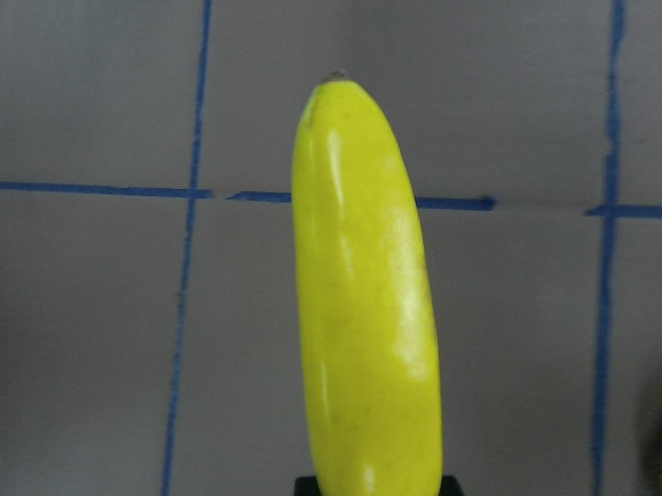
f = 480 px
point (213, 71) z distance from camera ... 20.3 in
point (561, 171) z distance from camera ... 15.6 in
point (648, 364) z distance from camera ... 14.5 in
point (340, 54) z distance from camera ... 18.4 in
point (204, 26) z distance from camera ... 20.6 in
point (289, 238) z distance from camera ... 18.7 in
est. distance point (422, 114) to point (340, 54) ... 4.1 in
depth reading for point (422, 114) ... 17.2 in
